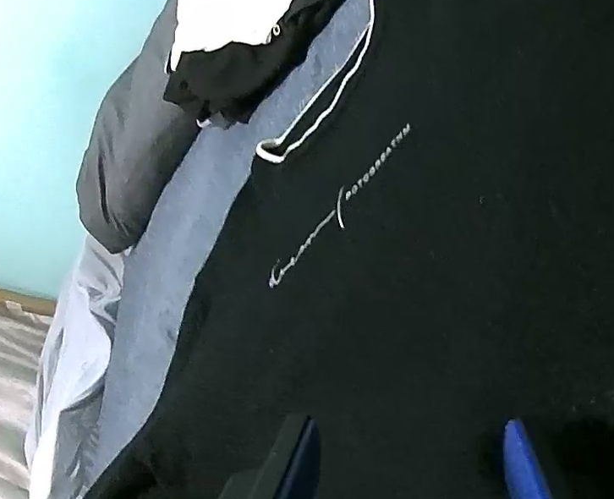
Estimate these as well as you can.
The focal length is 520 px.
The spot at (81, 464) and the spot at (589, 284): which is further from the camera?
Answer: the spot at (81, 464)
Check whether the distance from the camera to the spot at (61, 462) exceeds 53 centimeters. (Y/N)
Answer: Y
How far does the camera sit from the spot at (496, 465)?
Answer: about 13.1 centimeters
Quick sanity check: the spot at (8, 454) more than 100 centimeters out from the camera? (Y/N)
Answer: Y
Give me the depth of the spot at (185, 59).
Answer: about 65.8 centimeters
